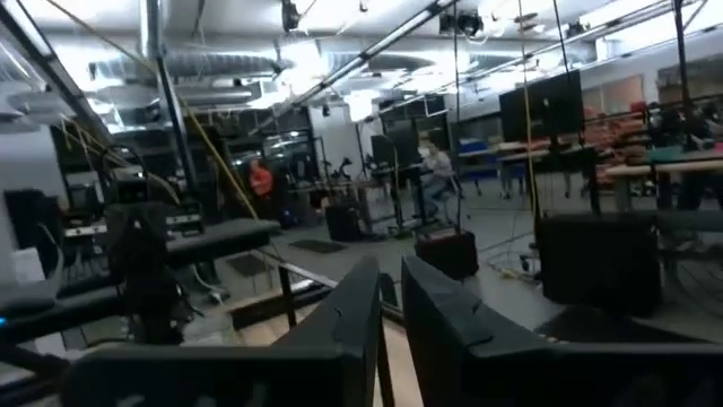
Need depth of the surface at (x=429, y=112) from the camera. In feet, please. Return JSON. -> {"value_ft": 17.4}
Does the camera see the surface at (x=667, y=232) from a shorter distance than the surface at (x=510, y=23)? Return JSON. -> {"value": true}
Does the camera see the surface at (x=698, y=269) from a shorter distance than the surface at (x=411, y=46)? Return JSON. -> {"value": true}
Kindly provide the distance between the surface at (x=667, y=232) and the surface at (x=510, y=23). In feet, please. Return JSON. -> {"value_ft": 11.2}
Checking: how far is the surface at (x=429, y=112) from the surface at (x=698, y=269) (feet)? Return JSON. -> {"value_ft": 11.7}
Less than 6ft between the lens and the surface at (x=357, y=25)? Return JSON. -> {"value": false}
How far from the camera would you say the surface at (x=615, y=154) is (feet)? Return JSON. -> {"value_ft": 8.6}
how far away is the surface at (x=615, y=154) from the surface at (x=411, y=46)
In feet, please. Return JSON. -> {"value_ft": 10.7}
